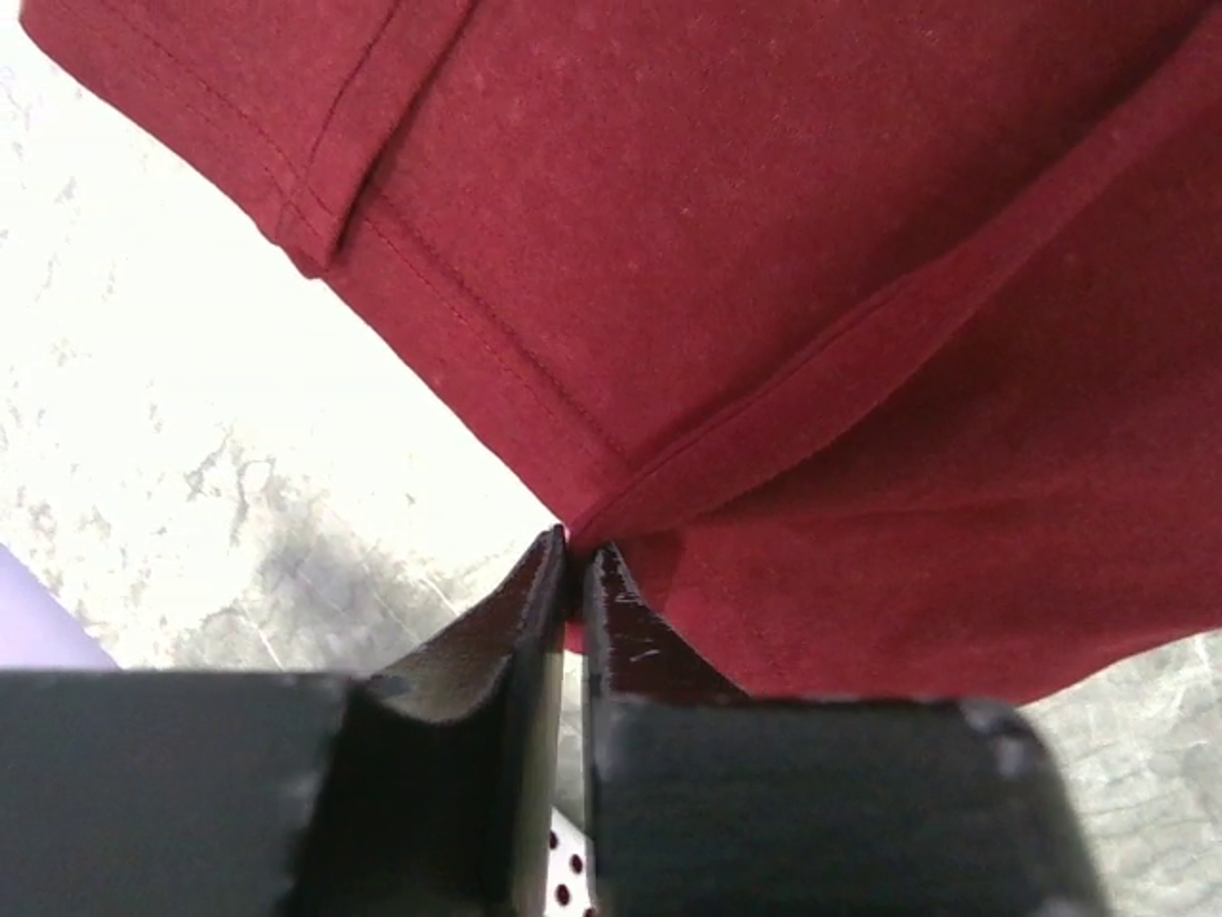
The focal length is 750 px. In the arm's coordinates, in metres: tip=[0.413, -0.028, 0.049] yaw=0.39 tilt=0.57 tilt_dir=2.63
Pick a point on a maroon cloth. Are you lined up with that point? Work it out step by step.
Maroon cloth: at (825, 297)
Spot straight below the gripper: (621, 500)
Gap right in the image ≈ 0.038 m
Gap up in the image ≈ 0.047 m
Image right, in the arm's axes = (cos(yaw), sin(yaw)) = (cos(0.39), sin(0.39)) = (0.925, 0.380)
Image up, in the arm's axes = (-sin(yaw), cos(yaw)) = (-0.380, 0.925)
Move = gap right × image right + gap up × image up = 0.038 × (0.925, 0.380) + 0.047 × (-0.380, 0.925) = (0.017, 0.058) m
New position = tip + move = (0.413, -0.028) + (0.017, 0.058) = (0.430, 0.030) m
Length of the move = √(0.017² + 0.058²) = 0.060 m
Lined up (within 0.02 m)? 0.060 ≥ 0.02, so no
